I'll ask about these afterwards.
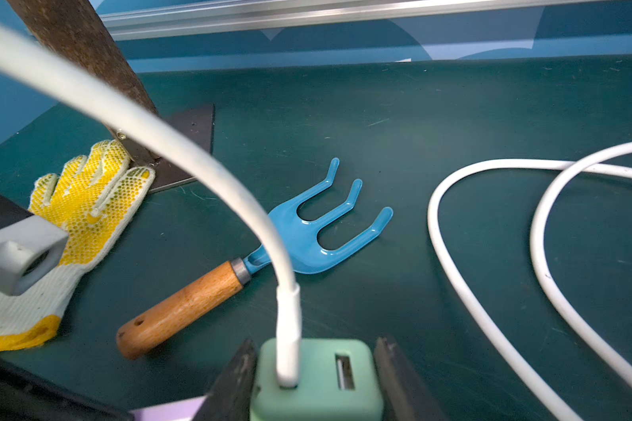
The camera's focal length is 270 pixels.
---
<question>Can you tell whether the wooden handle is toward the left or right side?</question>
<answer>left</answer>
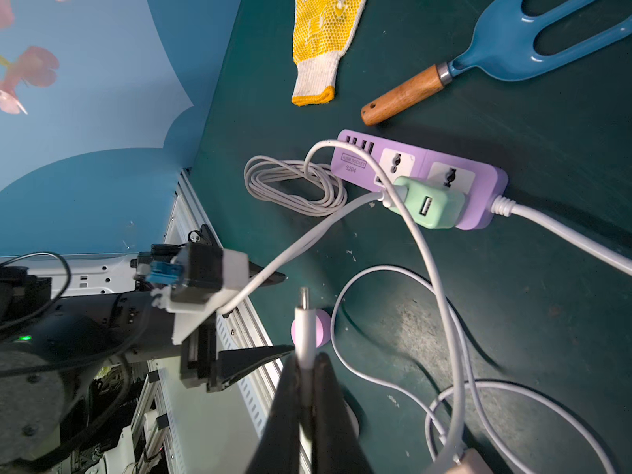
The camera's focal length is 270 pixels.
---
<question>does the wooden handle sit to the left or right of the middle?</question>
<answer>right</answer>
